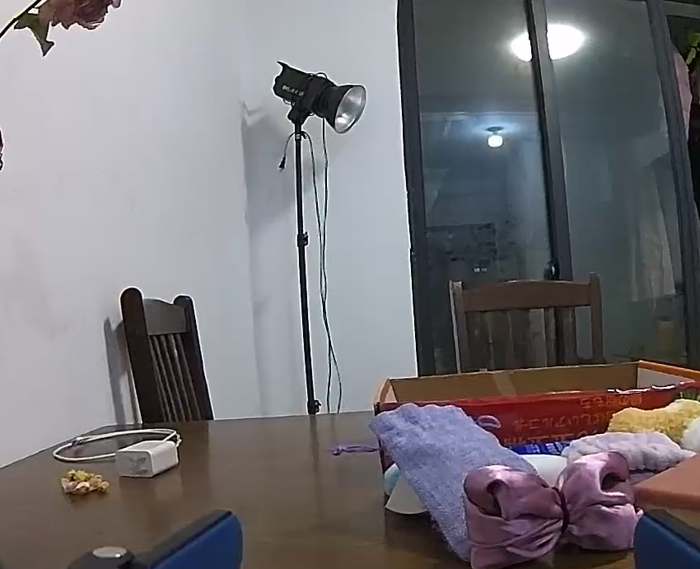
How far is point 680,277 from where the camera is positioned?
2306mm

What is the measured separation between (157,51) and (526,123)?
1.569 meters

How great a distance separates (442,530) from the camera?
34.2 cm

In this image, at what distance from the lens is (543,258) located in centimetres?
236.7

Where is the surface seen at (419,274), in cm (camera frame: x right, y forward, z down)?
(26.6, 236.2, -3.9)

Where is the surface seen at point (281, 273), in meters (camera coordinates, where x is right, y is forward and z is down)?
(-0.254, 2.273, -0.042)

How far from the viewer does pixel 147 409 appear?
1051 millimetres

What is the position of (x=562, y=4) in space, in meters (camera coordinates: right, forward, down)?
(0.869, 2.382, -1.252)

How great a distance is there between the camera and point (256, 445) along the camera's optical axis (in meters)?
0.732

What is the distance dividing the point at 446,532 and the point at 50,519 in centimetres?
35.0

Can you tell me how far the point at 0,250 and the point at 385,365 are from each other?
5.408ft

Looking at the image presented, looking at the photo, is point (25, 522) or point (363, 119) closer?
point (25, 522)

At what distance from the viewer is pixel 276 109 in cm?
231.1

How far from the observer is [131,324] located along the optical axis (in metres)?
1.048

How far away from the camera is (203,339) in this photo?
166.1 cm

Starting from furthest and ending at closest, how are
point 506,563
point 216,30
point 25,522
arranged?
point 216,30 → point 25,522 → point 506,563

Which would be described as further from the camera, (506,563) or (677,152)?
(677,152)

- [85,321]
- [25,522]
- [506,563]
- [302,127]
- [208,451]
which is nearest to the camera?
[506,563]

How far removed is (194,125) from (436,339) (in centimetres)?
123.2

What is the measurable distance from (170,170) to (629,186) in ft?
5.998

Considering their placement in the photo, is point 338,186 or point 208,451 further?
point 338,186

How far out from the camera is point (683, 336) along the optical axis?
2303 mm

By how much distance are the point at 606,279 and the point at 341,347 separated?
3.633ft
